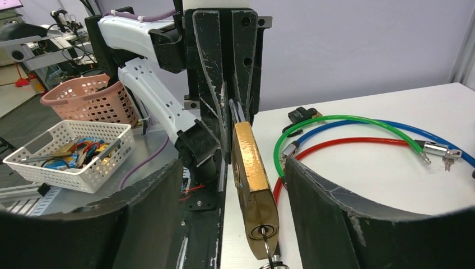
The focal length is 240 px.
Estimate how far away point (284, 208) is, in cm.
48.5
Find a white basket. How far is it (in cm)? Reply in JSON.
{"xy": [70, 151], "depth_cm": 74.1}
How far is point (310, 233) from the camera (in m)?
0.096
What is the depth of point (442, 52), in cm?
71.1
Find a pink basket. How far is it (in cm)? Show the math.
Position in the image: (89, 98)
Edge pixels: (46, 93), (131, 100)
Size in the image = sqrt((131 - 46)^2 + (100 - 93)^2) = 85 px
Real size: about 29.5 cm
Distance from the camera = focal length * real size / size in the image = 240 * 29.5 / 85 = 83.3 cm
